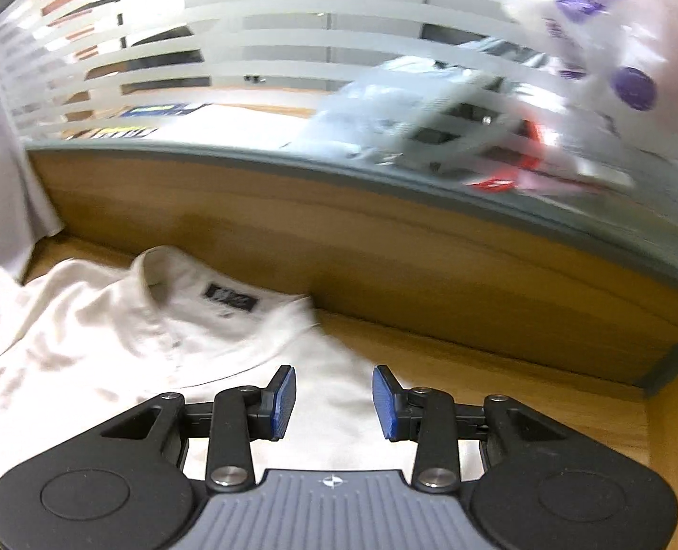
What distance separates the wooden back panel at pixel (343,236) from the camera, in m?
about 0.232 meters
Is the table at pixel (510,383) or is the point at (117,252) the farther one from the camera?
the point at (117,252)
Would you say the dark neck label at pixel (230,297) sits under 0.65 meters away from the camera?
yes
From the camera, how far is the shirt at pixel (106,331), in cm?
about 26.7 centimeters
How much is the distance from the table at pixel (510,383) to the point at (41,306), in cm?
about 43.7 centimeters
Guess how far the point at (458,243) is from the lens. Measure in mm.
about 208 millimeters
